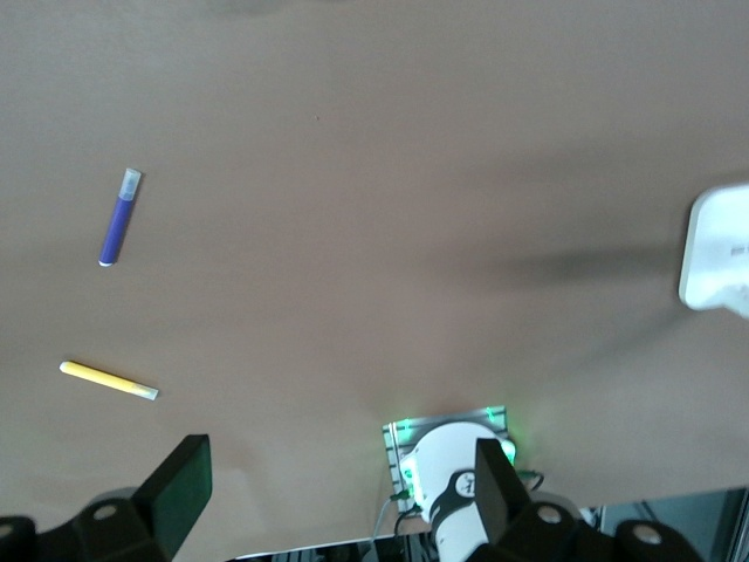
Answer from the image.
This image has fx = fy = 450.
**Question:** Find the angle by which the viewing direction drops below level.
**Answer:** 65°

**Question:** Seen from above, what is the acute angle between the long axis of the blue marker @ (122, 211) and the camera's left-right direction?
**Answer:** 62°

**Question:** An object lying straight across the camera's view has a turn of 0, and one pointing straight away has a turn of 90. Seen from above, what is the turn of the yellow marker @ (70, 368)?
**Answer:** 26°

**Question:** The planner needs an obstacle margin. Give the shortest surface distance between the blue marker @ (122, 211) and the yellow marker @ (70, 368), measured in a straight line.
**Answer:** 16.8 cm

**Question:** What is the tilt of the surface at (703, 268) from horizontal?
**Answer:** 1°

